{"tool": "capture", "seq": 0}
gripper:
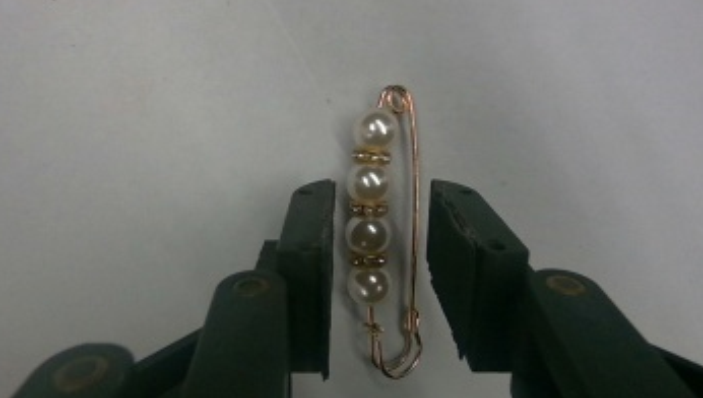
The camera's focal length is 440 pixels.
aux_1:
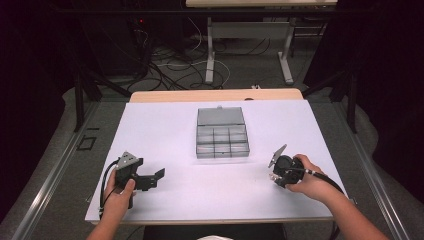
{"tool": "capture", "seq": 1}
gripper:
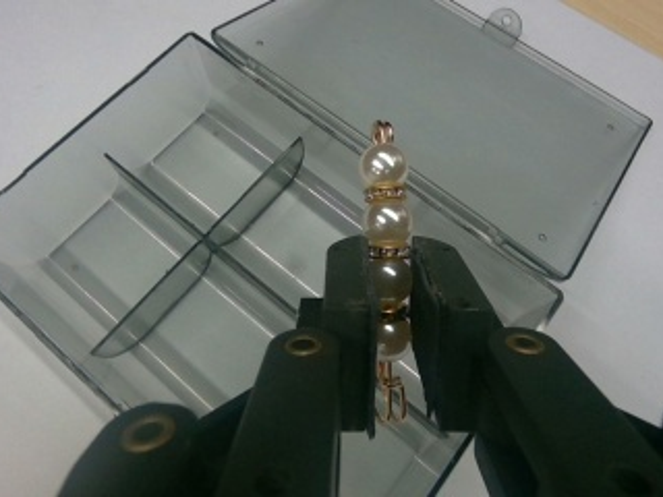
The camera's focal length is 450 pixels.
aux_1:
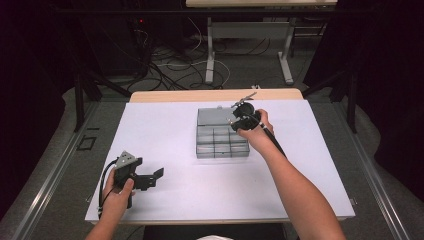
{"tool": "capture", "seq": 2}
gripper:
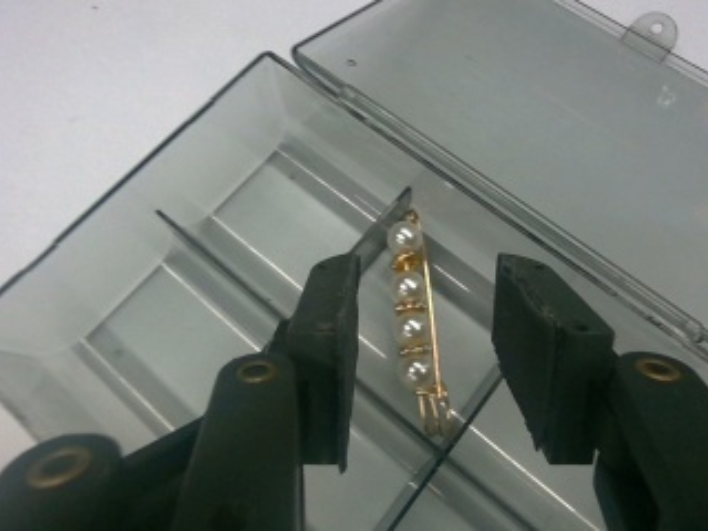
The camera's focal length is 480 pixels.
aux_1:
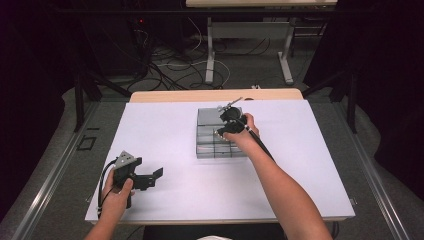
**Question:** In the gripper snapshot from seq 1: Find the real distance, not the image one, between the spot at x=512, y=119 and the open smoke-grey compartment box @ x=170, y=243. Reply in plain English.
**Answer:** Looks like 17.4 centimetres.

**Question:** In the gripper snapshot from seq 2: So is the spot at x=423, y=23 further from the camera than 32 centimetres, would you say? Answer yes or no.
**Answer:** no

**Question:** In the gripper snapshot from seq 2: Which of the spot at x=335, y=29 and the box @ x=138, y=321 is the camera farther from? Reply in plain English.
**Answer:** Farther: the spot at x=335, y=29

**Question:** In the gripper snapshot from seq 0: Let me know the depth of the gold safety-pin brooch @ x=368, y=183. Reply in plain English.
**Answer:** 9.6 centimetres.

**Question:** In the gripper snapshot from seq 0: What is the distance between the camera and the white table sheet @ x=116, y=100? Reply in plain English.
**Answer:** The depth is 10.9 centimetres.

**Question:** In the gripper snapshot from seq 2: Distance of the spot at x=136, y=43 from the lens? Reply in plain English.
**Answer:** Its depth is about 22.2 centimetres.

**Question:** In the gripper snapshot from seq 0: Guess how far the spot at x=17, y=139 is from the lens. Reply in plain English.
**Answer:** The camera is 10.7 centimetres from the spot at x=17, y=139.

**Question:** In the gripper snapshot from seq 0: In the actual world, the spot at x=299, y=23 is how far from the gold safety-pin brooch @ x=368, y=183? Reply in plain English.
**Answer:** 4.9 centimetres or so.

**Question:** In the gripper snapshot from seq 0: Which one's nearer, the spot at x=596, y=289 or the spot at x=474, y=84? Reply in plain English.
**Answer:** That would be the spot at x=596, y=289.

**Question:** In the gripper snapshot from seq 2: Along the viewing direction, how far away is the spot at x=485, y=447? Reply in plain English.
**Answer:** 14.9 centimetres.

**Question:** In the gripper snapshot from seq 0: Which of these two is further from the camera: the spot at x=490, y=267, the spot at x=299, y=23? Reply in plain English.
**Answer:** That's the spot at x=299, y=23.

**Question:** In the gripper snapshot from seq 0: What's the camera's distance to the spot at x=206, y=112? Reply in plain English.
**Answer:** About 11.3 centimetres.

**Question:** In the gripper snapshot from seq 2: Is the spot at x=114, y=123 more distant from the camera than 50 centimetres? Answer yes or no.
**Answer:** no

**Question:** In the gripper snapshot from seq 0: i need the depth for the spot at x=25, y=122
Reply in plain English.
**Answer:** That's 10.7 centimetres.

